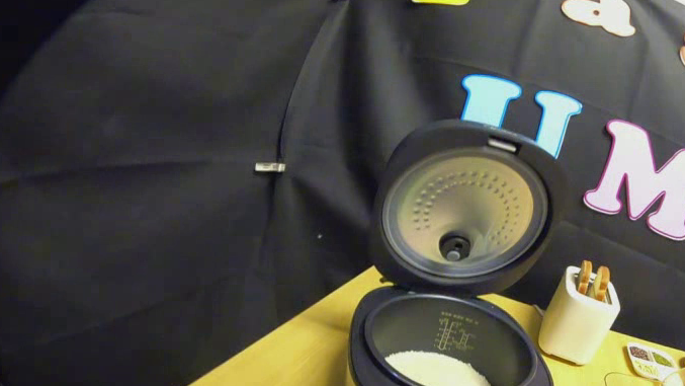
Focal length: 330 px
Q1. does the spot at x=349, y=123 sit further than 200 cm away from the lens
A1. nope

Q2. If I'm looking through this camera, how far away is the rice cooker near x=444, y=382, in centimeters?
A2. 33.9 cm

Q3. How far into the scene is the table near x=277, y=382, counting from the camera, in centimeters?
A3. 38.6 cm

Q4. From the camera, how far is the spot at x=619, y=109, in centimeters?
A4. 66.6 cm

Q5. The spot at x=536, y=377 and the spot at x=463, y=261: which of them is farther from the lens?
A5. the spot at x=463, y=261

Q6. The spot at x=435, y=382 vs the spot at x=240, y=165, which is nearer the lens?
A6. the spot at x=435, y=382

Q7. Determine whether the spot at x=434, y=290 is positioned at a distance of less than 100 cm from the camera.
A7. yep

Q8. Estimate the true distance between the table near x=277, y=382 and the rice cooker near x=444, y=382. Measure in centimeters.
A8. 24.1 cm

